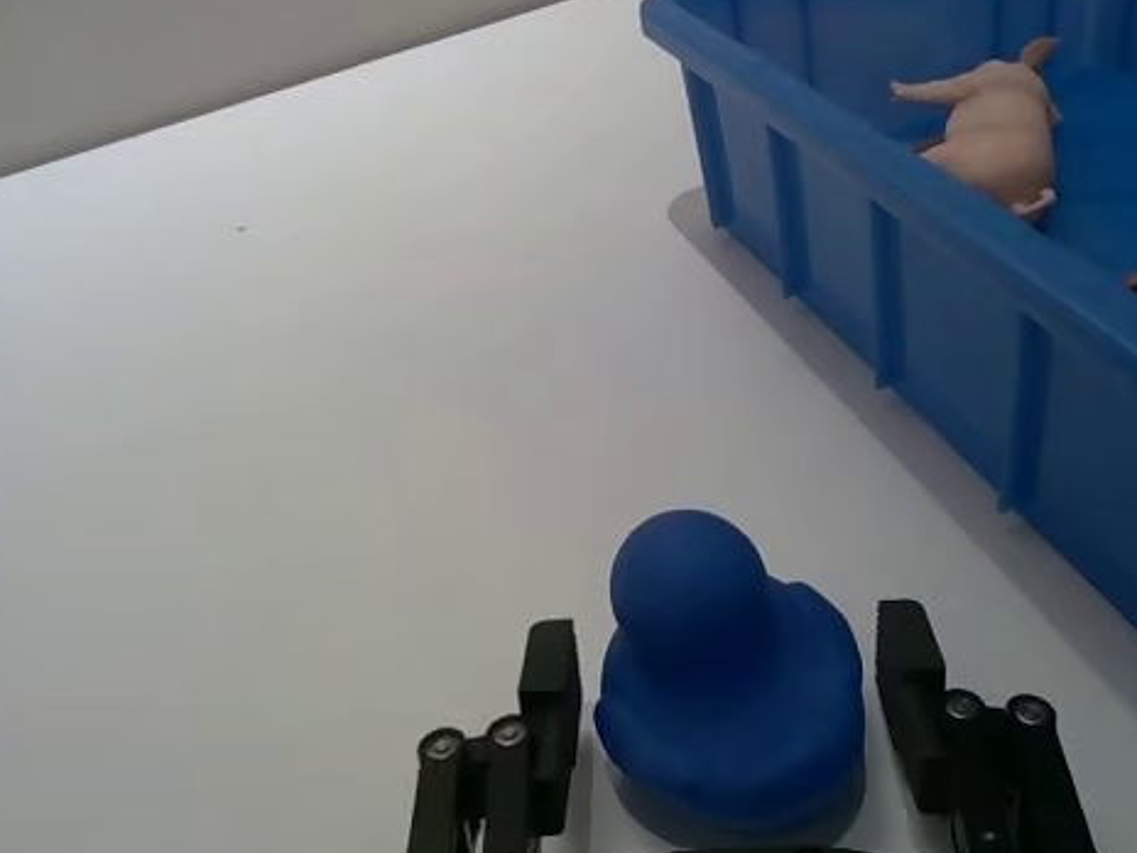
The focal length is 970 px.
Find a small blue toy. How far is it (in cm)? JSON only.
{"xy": [724, 694], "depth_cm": 15.0}
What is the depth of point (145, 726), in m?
0.20
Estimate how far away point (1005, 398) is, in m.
0.19
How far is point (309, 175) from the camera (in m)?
0.37
